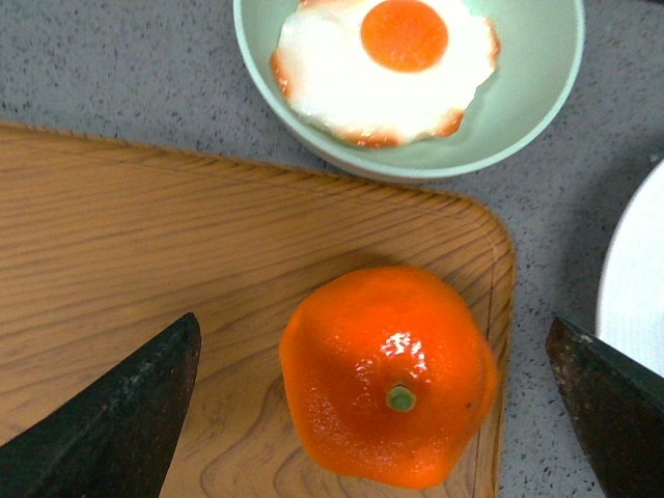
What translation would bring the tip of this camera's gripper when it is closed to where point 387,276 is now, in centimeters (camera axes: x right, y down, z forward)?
(0.8, -1.1, 3.6)

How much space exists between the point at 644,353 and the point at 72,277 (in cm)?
24.0

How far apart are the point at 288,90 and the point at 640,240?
0.162 meters

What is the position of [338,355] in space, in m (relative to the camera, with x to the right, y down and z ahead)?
(0.002, 0.030, 0.124)

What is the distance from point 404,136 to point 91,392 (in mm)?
151

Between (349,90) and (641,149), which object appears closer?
(349,90)

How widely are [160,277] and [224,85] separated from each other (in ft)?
0.327

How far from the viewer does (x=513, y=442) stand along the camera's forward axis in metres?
0.188

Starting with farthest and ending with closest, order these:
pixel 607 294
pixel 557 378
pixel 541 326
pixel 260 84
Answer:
pixel 541 326, pixel 607 294, pixel 260 84, pixel 557 378

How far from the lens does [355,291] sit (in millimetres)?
135

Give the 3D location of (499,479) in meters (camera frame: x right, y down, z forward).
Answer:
(0.076, 0.101, 0.185)

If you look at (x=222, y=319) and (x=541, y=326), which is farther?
(x=541, y=326)

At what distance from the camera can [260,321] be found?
17.6 cm

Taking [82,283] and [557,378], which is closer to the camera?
[557,378]

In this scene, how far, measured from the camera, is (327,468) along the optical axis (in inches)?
4.96

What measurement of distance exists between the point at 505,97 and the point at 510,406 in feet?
0.463

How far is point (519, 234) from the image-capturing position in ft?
0.674

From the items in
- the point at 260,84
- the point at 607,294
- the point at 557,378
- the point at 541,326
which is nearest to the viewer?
the point at 557,378

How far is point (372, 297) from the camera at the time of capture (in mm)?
131

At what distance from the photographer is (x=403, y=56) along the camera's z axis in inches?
7.30

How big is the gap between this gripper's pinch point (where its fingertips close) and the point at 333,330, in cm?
2.7

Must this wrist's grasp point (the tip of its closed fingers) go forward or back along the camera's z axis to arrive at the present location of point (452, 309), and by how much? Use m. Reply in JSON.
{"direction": "forward", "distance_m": 0.030}

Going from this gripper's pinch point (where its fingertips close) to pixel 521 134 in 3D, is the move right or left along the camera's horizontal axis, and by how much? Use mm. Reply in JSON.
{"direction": "right", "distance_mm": 61}

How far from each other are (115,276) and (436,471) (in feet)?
0.473

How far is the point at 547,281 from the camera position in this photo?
0.202m

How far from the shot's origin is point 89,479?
6.3cm

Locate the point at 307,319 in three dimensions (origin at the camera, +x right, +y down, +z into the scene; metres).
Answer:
(-0.008, 0.021, 0.135)
